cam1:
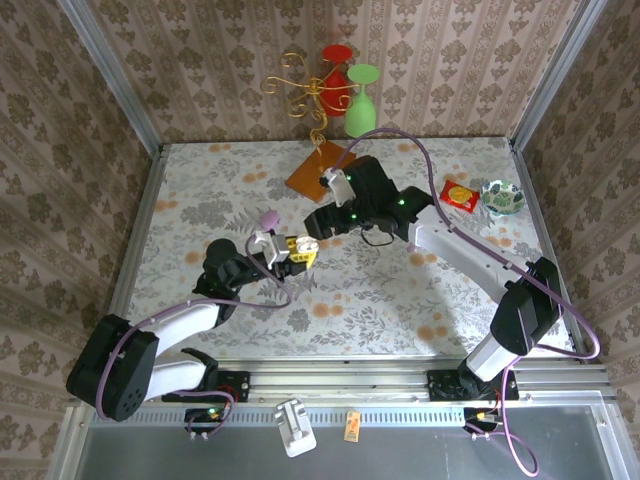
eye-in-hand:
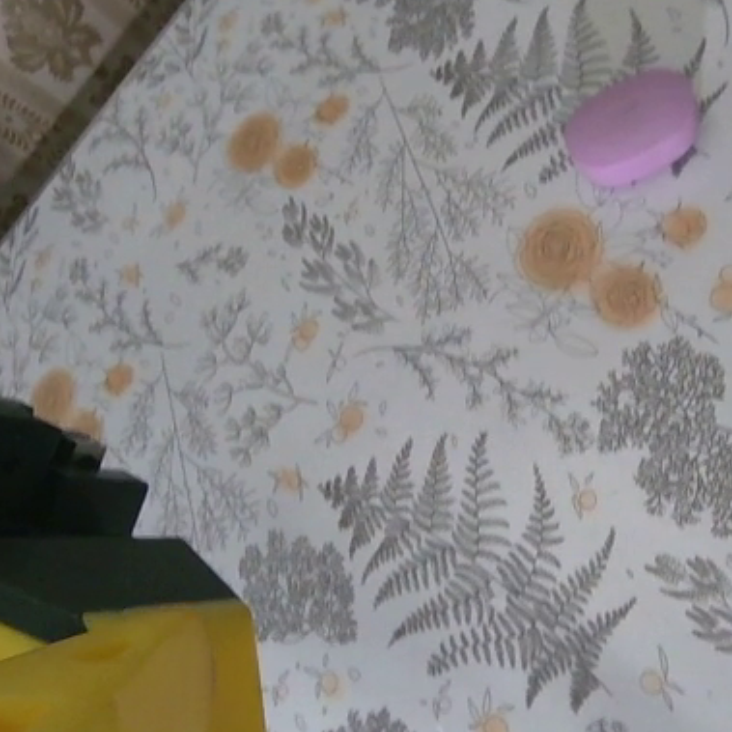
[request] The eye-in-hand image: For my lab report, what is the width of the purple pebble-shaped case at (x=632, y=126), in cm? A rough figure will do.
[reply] 6
